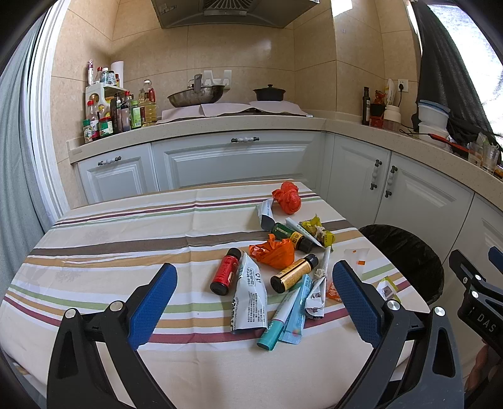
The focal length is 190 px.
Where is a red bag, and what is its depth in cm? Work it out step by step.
Location: (287, 196)
Edges: (279, 205), (298, 190)
Span in the image = sqrt((298 - 279)^2 + (205 - 190)^2) = 24 px
Real span: about 4.9 cm
Depth = focal length * real span / span in the image = 190 * 4.9 / 24 = 38.8 cm
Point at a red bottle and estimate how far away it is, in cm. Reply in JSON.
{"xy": [228, 269], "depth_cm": 22.9}
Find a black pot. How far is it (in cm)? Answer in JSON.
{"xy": [264, 94], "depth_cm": 94.7}
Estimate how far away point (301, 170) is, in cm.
93.4
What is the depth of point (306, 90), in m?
1.092
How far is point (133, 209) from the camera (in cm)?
41.0
